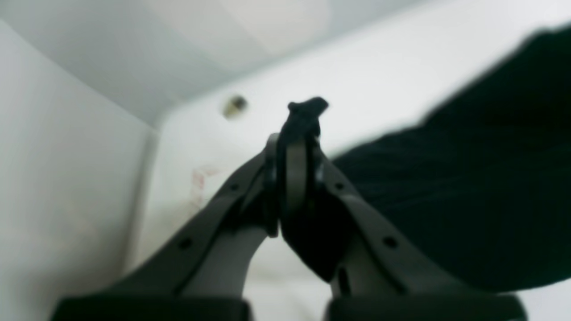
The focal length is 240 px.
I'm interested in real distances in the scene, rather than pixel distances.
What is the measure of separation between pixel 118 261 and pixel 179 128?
1.070 feet

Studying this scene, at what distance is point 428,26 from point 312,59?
218 mm

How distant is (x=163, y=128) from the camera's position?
651 mm

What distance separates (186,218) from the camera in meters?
0.46

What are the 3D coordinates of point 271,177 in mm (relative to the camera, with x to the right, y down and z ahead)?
(-7, 6, 93)

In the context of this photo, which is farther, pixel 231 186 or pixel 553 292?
pixel 553 292

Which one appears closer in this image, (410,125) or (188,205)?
(410,125)

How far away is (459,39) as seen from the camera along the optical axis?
0.38 meters

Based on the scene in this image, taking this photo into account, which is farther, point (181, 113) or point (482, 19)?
point (181, 113)

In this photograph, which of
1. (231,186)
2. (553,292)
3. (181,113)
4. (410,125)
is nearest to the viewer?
(231,186)

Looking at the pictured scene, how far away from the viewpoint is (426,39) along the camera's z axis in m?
0.40

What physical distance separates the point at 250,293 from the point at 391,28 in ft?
1.68

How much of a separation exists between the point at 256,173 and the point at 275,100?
431 millimetres

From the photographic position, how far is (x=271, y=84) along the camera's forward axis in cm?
53.8

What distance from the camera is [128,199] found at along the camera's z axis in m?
0.57

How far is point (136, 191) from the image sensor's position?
574 mm

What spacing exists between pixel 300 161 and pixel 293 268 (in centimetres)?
26.7

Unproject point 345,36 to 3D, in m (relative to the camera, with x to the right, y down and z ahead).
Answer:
(0.114, -0.264, 0.504)

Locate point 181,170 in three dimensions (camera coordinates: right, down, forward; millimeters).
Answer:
(-239, 17, 532)

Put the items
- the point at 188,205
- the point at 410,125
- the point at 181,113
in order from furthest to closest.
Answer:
the point at 181,113, the point at 188,205, the point at 410,125

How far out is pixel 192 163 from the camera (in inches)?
20.74

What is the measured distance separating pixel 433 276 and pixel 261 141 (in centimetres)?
42.5

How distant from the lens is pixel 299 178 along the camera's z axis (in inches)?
3.83
